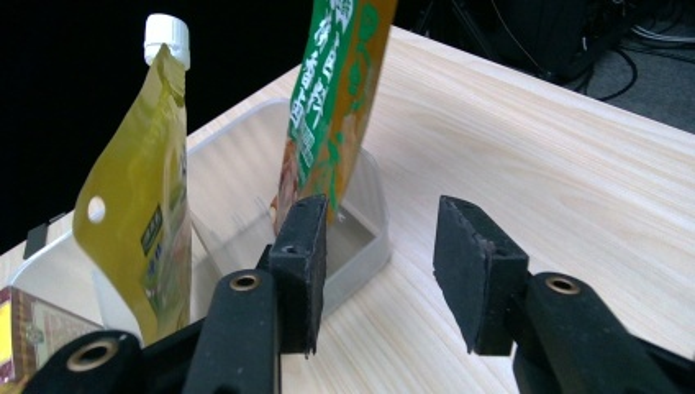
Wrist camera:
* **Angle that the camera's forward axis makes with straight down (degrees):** 41
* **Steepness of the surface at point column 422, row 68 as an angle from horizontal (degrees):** 0
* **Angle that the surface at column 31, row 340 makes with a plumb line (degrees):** 1
